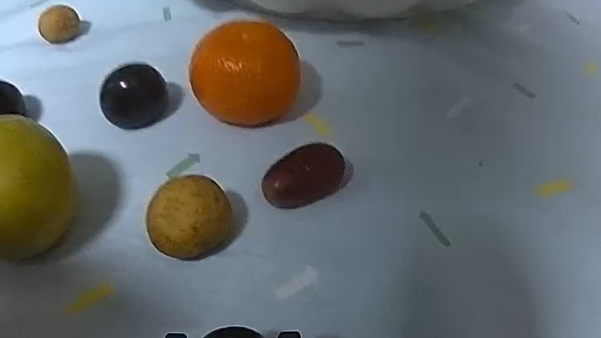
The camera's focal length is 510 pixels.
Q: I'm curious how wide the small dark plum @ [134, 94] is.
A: Maybe 29 millimetres.
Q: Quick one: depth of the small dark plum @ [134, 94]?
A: Somewhere near 199 millimetres.
